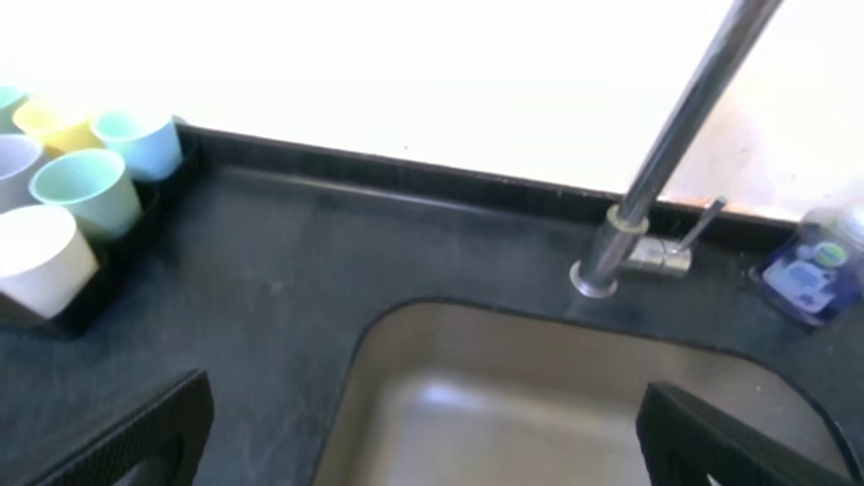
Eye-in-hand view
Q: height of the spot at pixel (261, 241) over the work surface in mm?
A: 0 millimeters
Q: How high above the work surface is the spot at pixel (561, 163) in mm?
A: 66 millimeters
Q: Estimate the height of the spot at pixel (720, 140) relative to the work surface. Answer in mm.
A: 124 millimeters
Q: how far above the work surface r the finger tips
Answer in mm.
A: 269 millimeters
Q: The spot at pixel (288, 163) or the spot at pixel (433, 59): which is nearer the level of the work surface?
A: the spot at pixel (288, 163)
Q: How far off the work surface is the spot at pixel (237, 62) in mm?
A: 130 millimeters
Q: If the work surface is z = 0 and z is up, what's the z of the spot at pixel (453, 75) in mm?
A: 149 millimeters
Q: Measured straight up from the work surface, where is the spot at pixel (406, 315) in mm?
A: 0 millimeters
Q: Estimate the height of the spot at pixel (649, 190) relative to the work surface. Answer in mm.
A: 136 millimeters
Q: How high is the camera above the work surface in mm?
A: 363 millimeters
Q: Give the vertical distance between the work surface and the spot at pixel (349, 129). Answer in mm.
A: 68 millimeters
